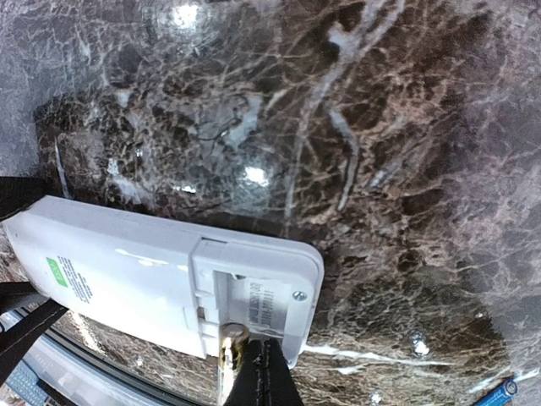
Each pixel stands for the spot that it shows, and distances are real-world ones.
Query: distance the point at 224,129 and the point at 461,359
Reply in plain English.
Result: The distance separating the point at 224,129 and the point at 461,359 is roughly 0.129 m.
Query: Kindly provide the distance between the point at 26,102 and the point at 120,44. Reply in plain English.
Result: The 3D distance between the point at 26,102 and the point at 120,44 comes to 0.058 m.
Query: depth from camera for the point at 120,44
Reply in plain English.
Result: Looking through the camera, the point at 120,44 is about 0.066 m away.
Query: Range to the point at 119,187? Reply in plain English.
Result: The point at 119,187 sits 0.091 m from the camera.
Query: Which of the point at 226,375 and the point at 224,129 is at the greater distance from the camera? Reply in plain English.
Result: In terms of distance to the camera, between the point at 226,375 and the point at 224,129 the larger belongs to the point at 226,375.
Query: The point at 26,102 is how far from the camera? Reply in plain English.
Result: The point at 26,102 lies at roughly 0.085 m from the camera.
